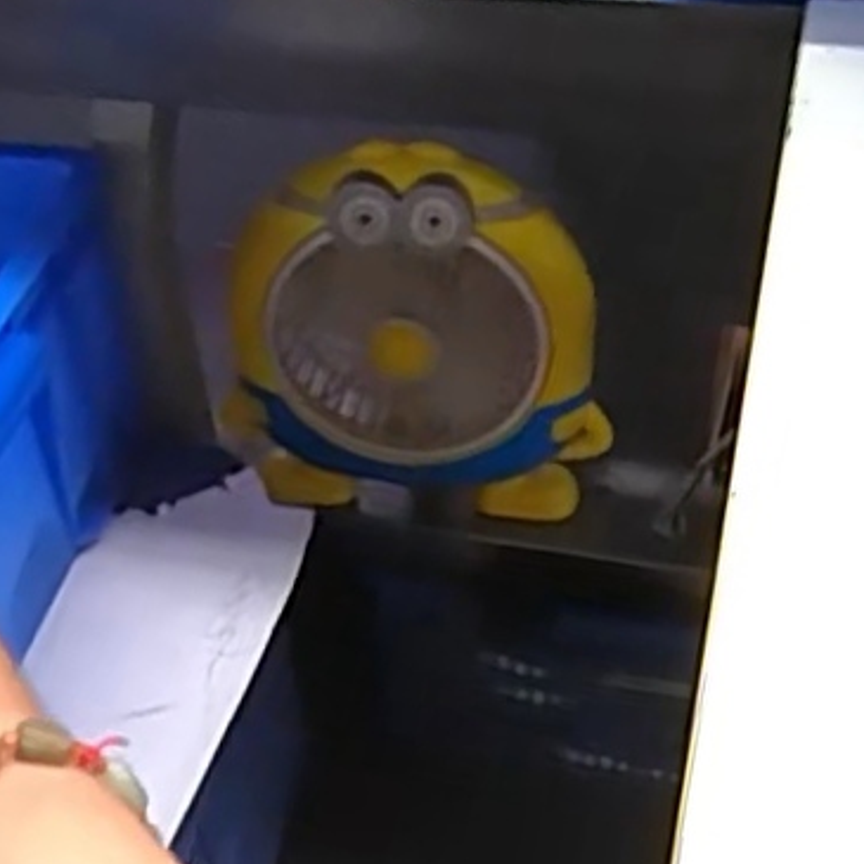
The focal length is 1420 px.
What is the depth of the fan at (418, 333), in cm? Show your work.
Opposite edges: (226, 320), (598, 320)
Real span ≈ 24.6 cm
Span in the image = 598 − 226 = 372 px
Depth = focal length × real span / span in the image = 1420 × 24.6 / 372 = 93.9 cm
